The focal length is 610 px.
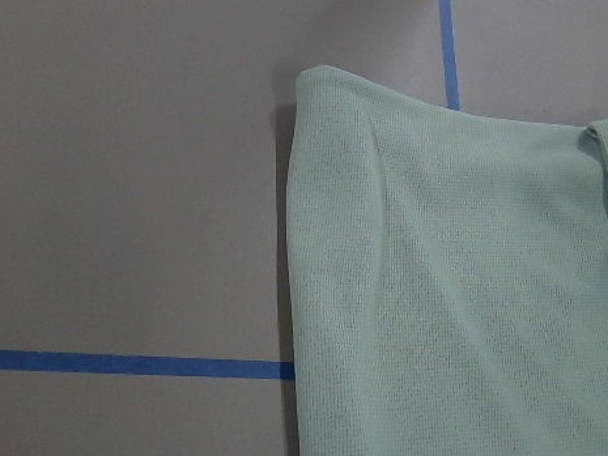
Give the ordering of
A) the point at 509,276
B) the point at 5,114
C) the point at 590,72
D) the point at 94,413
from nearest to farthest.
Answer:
the point at 94,413 → the point at 5,114 → the point at 509,276 → the point at 590,72

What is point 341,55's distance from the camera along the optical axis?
441 mm

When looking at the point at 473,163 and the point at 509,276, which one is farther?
the point at 473,163

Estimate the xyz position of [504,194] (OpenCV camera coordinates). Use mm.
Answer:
(143, -24, 429)

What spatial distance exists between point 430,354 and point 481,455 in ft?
0.21

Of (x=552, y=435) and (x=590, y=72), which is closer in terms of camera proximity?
(x=552, y=435)

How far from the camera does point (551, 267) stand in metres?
0.41

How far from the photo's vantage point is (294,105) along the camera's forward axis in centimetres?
41.7

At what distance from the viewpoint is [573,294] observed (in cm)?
40.8

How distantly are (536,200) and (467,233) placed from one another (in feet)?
0.22

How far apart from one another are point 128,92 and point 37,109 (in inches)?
2.12

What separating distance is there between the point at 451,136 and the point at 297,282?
16.4 cm

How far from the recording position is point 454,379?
14.37 inches

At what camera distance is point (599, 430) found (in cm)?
37.5

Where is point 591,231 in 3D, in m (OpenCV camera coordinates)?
(0.208, 0.003, 0.432)

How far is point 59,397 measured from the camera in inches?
12.36

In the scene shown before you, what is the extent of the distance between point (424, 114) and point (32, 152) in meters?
0.26

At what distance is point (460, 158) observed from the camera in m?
0.43

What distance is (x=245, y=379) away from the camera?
1.113ft

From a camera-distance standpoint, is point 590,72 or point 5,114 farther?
point 590,72

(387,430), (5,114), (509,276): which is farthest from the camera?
(509,276)

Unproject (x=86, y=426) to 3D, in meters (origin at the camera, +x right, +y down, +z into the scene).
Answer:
(-0.110, 0.101, 0.312)

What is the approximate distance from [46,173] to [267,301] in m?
0.15
